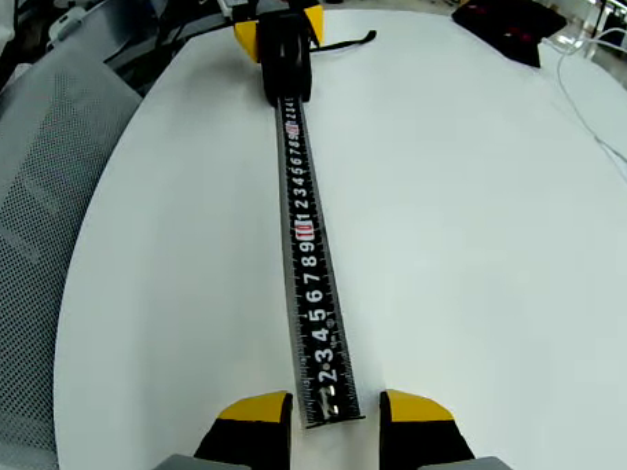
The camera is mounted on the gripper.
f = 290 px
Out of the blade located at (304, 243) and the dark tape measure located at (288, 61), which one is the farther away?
The dark tape measure.
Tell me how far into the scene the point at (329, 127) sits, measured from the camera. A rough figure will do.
Approx. 23 centimeters.
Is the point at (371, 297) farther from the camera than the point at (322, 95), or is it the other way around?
The point at (322, 95).
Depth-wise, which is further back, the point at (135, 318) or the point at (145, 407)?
The point at (135, 318).
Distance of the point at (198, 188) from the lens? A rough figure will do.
Approx. 21 centimeters.
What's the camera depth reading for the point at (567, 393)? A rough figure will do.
Approx. 11 centimeters.
